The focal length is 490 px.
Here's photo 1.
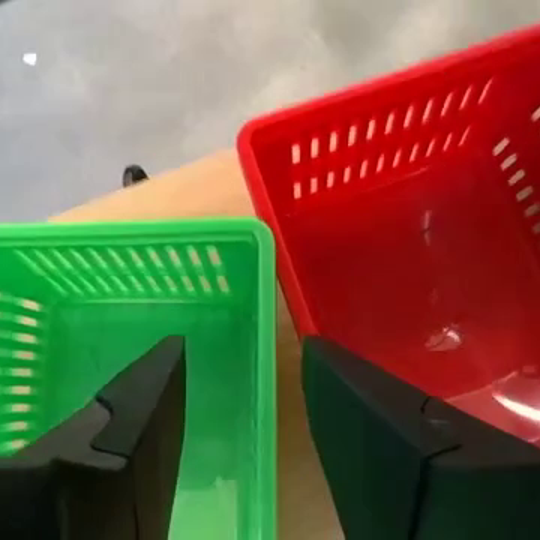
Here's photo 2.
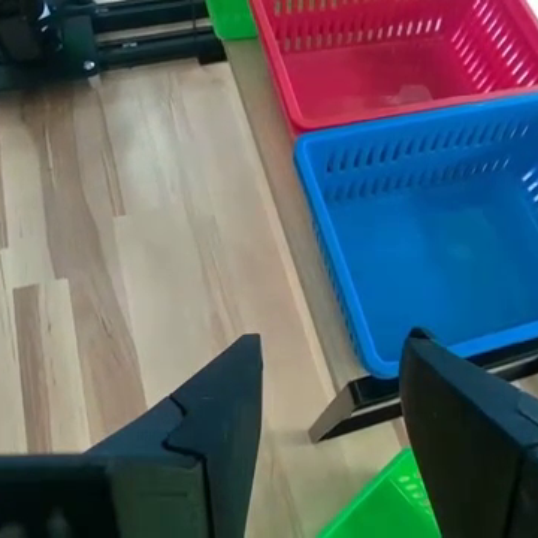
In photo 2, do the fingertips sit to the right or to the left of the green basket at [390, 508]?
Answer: Left
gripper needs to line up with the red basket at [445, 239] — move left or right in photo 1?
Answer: Right
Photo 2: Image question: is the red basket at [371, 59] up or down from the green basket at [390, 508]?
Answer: Up
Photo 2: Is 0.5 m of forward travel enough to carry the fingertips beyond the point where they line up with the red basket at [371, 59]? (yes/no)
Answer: Yes
